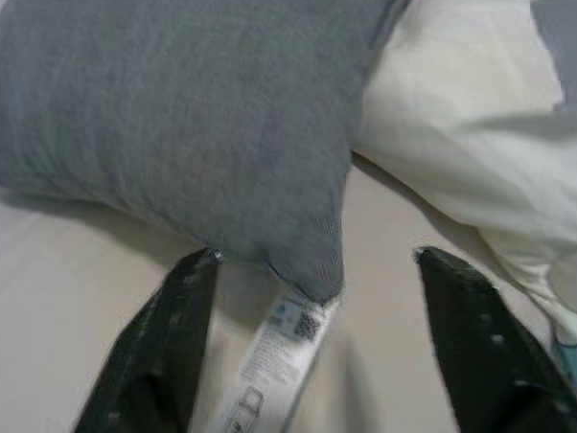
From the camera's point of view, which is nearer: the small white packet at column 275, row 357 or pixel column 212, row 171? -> Pixel column 212, row 171.
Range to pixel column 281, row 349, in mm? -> 183 millimetres.
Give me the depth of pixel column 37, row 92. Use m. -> 0.192 metres.
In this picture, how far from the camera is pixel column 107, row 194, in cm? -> 18.2 centimetres.
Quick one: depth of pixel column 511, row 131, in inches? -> 8.0 inches.
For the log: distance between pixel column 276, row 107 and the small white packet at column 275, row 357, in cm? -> 11.2 centimetres.
